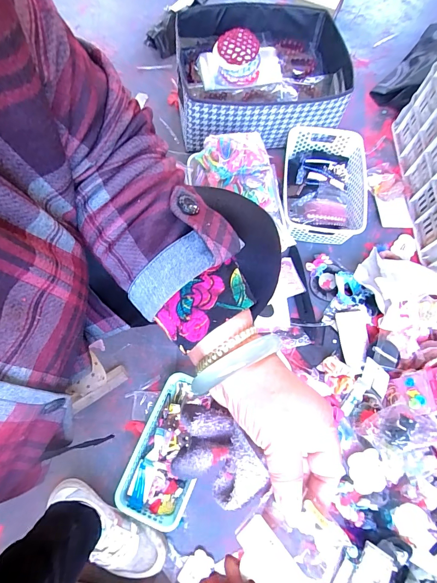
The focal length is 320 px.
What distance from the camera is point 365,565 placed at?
602 millimetres

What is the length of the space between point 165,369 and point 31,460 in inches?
18.82

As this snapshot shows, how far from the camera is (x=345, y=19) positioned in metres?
1.04

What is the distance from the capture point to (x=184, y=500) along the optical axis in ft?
2.03

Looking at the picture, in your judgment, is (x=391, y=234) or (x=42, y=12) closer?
(x=42, y=12)

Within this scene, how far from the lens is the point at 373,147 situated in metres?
0.91

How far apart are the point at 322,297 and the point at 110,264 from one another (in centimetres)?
62.9

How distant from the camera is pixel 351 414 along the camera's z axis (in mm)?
685

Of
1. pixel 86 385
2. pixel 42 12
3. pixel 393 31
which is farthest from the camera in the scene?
pixel 393 31

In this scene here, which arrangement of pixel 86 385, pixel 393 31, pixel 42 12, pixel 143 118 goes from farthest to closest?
pixel 393 31 → pixel 86 385 → pixel 143 118 → pixel 42 12

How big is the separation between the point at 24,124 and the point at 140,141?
9.4 centimetres

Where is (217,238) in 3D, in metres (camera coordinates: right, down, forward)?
(-0.001, -0.038, 0.234)

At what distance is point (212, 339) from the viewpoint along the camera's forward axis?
0.22 meters

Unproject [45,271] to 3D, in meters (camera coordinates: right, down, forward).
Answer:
(-0.109, -0.012, 0.201)

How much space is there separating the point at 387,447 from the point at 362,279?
354mm

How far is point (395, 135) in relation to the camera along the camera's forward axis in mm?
918

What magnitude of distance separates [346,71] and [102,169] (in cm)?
83.9

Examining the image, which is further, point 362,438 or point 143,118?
point 362,438

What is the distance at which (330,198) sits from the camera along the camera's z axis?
805 mm

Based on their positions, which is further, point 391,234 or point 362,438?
point 391,234

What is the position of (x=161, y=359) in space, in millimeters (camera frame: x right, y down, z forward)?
(-128, 154, 727)

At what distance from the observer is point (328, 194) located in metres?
0.81

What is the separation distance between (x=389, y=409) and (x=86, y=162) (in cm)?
68.0
